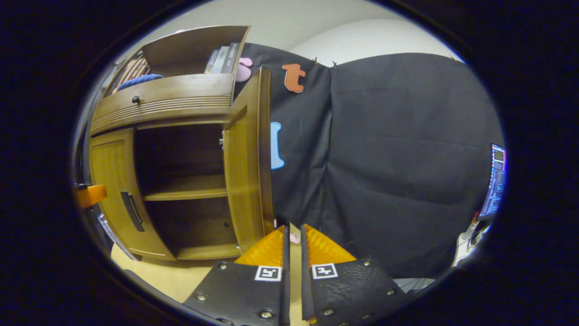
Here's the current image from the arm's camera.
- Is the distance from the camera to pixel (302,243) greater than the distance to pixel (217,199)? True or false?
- false
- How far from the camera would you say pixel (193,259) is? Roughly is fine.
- It's roughly 0.32 meters from the lens.
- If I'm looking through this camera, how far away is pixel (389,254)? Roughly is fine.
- It's about 0.56 meters away.
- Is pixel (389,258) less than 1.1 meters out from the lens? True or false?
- true
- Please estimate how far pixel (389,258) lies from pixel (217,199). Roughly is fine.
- About 1.09 meters apart.
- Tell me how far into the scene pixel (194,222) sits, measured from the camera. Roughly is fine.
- The depth is 0.56 meters.
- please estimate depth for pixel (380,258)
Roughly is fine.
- Maybe 0.61 meters.
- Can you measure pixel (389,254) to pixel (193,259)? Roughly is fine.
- Close to 1.01 meters.
